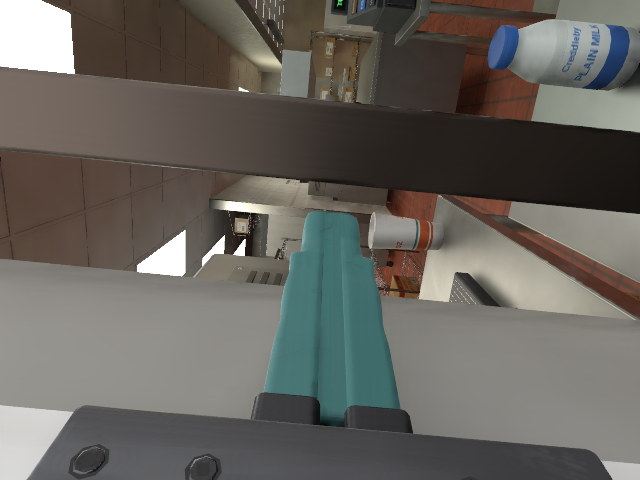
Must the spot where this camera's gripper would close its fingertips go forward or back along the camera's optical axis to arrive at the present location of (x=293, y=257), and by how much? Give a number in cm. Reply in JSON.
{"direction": "back", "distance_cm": 4.2}

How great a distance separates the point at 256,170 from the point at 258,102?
0.028 meters

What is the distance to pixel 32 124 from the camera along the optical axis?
0.168 m

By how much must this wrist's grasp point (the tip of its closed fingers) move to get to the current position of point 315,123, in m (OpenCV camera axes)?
(-0.006, -0.045, -0.002)

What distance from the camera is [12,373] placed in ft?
0.475

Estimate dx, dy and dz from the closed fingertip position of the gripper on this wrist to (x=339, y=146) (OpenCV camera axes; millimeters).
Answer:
(4, -36, 1)

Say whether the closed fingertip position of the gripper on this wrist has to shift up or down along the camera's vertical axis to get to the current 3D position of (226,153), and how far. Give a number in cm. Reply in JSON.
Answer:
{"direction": "up", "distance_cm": 3.3}

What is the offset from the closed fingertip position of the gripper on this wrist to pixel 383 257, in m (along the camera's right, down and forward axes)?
(0.930, 0.262, 5.610)

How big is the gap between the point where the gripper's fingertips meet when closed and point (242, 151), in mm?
51

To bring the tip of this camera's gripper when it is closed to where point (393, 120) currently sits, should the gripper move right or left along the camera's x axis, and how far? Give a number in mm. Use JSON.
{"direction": "right", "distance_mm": 27}

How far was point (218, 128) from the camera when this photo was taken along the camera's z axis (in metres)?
0.167

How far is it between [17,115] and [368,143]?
15.0cm

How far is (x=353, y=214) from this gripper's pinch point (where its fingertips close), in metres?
5.418

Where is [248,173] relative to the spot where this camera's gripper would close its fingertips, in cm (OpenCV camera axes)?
(-3.6, -2.5, 0.5)

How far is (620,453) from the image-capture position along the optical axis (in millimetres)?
136

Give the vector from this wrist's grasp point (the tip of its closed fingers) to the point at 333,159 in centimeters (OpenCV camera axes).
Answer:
(0.1, -3.1, 0.2)

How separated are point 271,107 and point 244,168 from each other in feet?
0.093

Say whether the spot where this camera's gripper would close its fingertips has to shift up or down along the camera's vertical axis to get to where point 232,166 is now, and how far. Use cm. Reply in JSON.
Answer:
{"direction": "up", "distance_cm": 2.8}

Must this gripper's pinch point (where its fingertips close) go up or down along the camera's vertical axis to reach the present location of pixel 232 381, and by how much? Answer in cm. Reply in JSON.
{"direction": "down", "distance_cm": 5.9}

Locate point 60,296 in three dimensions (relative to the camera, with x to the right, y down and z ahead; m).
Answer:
(-0.135, 0.029, 0.205)
